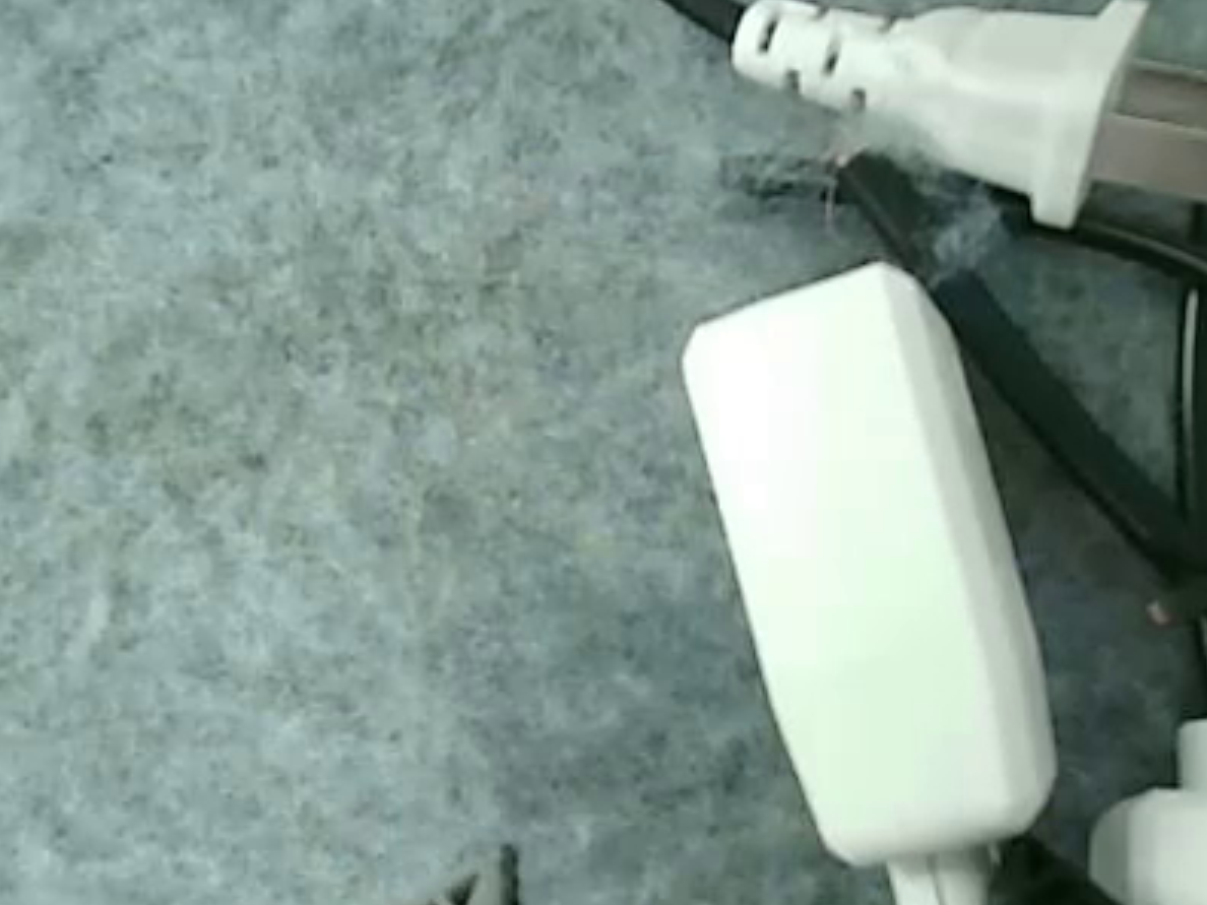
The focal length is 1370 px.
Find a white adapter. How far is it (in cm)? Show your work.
Position in the image: (870, 598)
Edge pixels: (754, 641), (1018, 568)
Span in pixels = √((1018 − 754)² + (641 − 568)²) = 274 px
Physical span ≈ 2.4 cm
Distance from the camera = focal length × physical span / span in pixels = 1370 × 2.4 / 274 = 12.0 cm
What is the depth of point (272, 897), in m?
0.15
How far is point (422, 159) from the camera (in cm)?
14.9
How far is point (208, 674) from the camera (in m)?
0.15
